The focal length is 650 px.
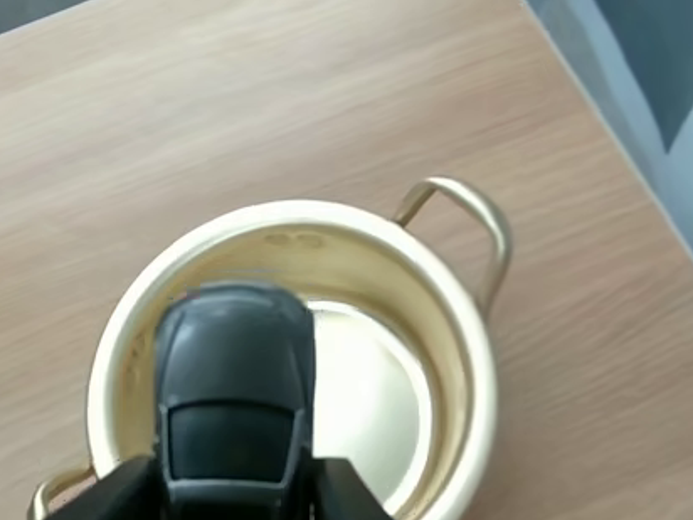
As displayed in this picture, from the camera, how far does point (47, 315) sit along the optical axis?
1.255 ft

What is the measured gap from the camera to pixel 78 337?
37.5 centimetres

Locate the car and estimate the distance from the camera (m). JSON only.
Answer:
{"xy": [232, 382], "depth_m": 0.099}

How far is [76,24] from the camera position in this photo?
1.610ft

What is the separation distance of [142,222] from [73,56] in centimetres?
16.1

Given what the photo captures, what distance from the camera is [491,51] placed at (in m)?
0.445

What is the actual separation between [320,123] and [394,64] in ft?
0.217

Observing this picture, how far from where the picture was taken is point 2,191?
1.400ft

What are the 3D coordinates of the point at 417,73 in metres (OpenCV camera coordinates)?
(0.046, -0.123, 0.442)

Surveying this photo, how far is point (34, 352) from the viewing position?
1.220 ft

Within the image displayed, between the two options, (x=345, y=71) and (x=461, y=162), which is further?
(x=345, y=71)

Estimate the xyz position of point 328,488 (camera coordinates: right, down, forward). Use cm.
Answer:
(-0.3, 3.5, 9.8)

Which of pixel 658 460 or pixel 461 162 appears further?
pixel 461 162

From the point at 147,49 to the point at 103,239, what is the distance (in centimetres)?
15.5

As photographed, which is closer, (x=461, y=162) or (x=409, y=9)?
(x=461, y=162)

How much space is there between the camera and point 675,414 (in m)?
0.330

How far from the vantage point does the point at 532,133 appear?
1.355ft

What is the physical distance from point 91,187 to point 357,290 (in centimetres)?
21.6

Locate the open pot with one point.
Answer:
(453, 376)
